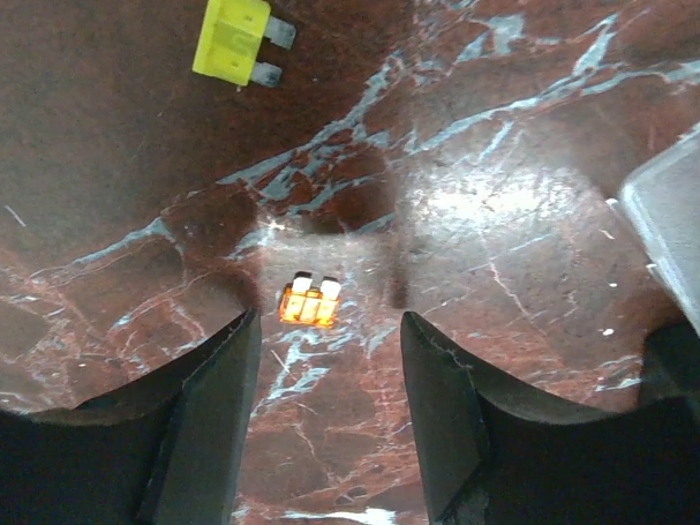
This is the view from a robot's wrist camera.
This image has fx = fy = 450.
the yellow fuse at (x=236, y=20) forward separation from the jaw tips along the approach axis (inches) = 0.7
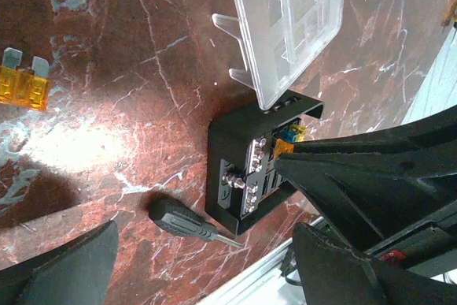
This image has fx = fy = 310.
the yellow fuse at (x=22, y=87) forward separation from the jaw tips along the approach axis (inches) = 0.5
